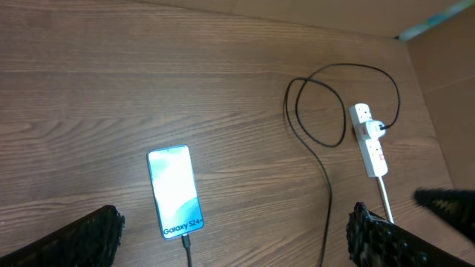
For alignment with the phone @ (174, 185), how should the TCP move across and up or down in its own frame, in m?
0.117 m left, 0.206 m down
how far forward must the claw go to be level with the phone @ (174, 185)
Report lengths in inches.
11.1 in
